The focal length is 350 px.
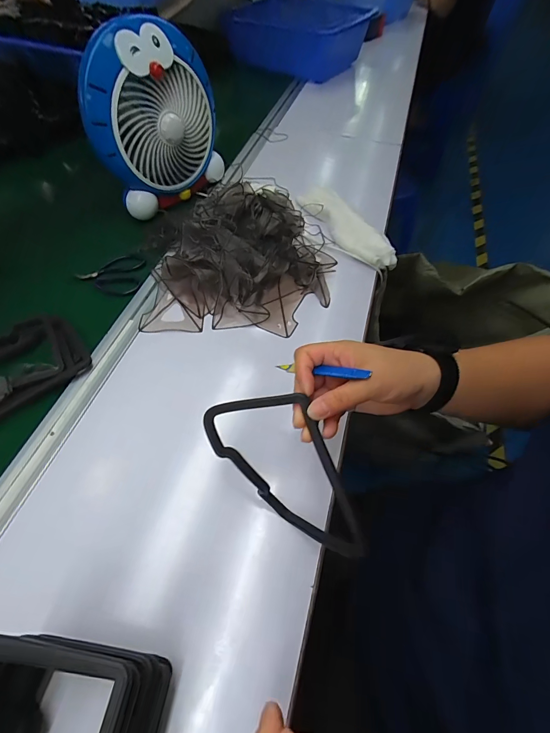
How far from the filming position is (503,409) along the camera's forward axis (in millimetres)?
369

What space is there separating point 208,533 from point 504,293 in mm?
899

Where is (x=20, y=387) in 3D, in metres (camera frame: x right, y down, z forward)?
(-0.305, 0.025, 0.417)

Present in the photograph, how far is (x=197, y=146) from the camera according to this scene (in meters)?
0.605

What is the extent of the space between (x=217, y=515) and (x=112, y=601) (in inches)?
4.36

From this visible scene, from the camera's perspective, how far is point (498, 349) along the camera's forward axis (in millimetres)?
373

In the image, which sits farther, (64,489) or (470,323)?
(470,323)

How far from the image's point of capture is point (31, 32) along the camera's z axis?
825 mm

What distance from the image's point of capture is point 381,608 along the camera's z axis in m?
0.335

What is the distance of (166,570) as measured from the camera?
324mm

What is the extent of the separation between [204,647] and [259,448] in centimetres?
18.1

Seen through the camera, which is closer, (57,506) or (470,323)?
(57,506)

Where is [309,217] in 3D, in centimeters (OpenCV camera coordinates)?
(6.0, -26.3, 61.5)

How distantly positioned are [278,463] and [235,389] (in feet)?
0.352

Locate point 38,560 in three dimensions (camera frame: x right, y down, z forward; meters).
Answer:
(-0.213, 0.175, 0.314)

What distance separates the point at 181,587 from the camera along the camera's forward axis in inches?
12.60

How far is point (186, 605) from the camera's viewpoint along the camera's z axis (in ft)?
1.030

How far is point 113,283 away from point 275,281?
0.256 m

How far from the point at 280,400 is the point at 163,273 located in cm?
31.5

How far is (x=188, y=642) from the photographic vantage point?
0.983ft

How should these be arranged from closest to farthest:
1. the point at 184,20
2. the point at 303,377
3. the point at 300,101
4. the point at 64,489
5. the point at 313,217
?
1. the point at 303,377
2. the point at 64,489
3. the point at 313,217
4. the point at 300,101
5. the point at 184,20

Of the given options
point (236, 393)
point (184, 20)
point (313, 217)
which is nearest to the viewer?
point (236, 393)

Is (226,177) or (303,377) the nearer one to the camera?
(303,377)
